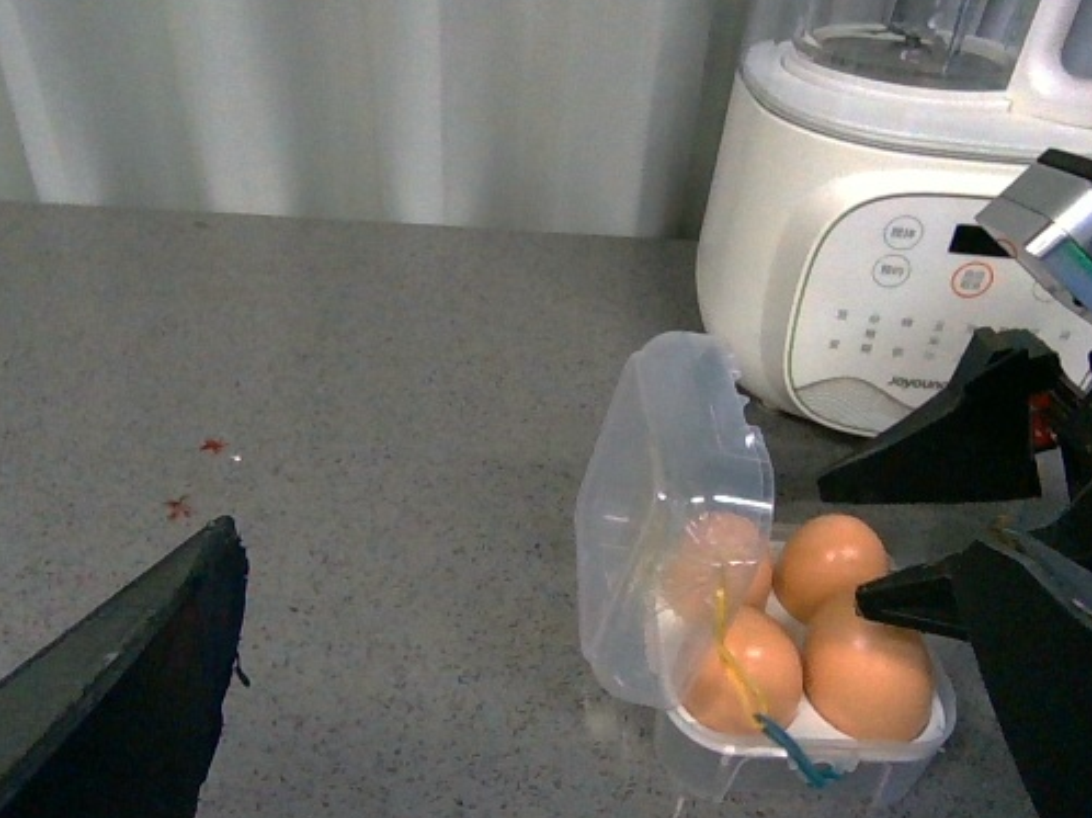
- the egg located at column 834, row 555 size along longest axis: 0.043 meters
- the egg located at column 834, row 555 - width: 0.029 meters
